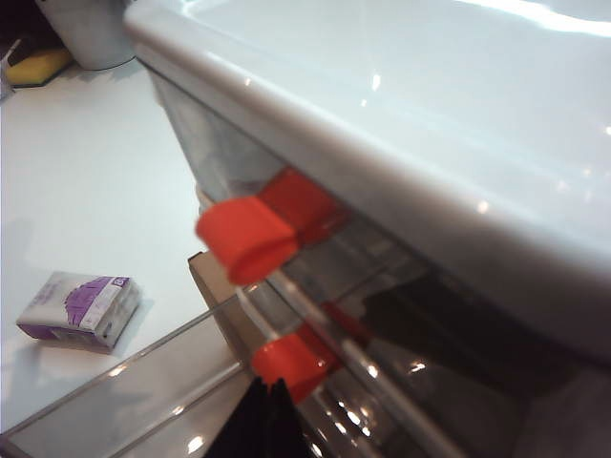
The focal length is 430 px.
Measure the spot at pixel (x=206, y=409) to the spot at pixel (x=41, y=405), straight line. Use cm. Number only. 12.6
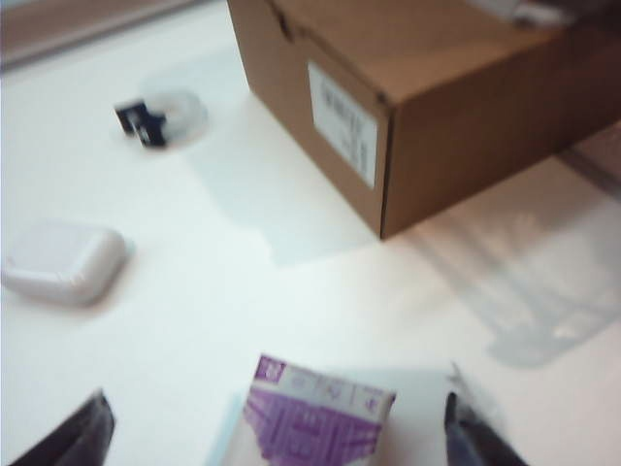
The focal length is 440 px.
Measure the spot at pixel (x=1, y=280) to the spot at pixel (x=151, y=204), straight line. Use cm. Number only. 8.4
